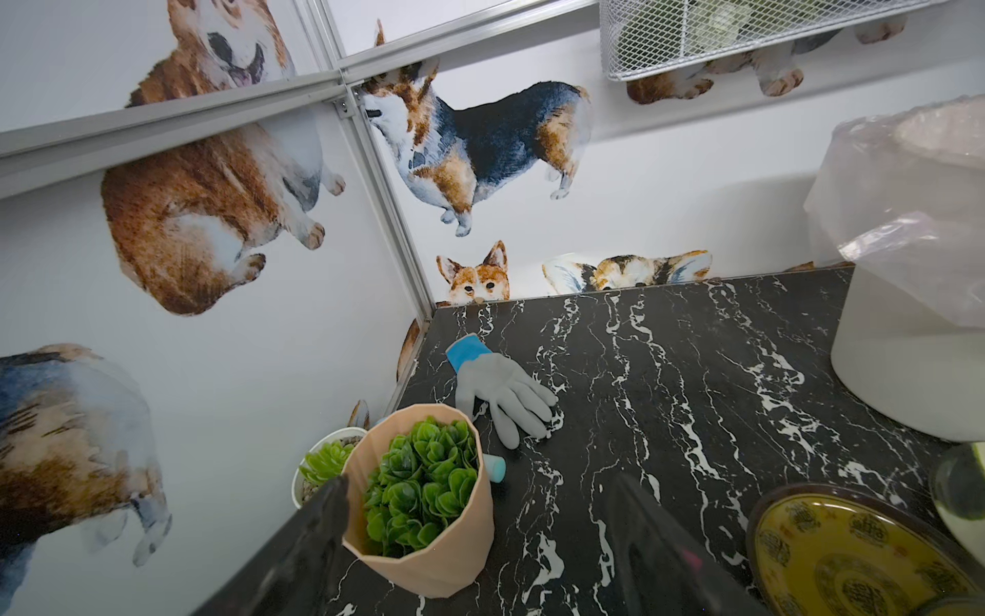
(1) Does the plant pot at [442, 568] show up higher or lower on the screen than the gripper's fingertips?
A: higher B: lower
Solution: B
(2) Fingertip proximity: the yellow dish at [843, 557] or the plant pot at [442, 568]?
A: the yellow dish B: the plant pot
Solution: B
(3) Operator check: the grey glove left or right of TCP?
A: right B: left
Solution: A
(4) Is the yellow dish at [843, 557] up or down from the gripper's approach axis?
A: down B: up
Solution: A
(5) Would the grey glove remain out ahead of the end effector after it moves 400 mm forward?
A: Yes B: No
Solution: B
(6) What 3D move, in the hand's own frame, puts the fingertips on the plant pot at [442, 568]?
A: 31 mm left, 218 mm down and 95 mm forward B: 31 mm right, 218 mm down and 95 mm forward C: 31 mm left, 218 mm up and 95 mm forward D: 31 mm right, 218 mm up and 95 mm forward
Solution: A
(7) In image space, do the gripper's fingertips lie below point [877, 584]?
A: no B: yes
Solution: A
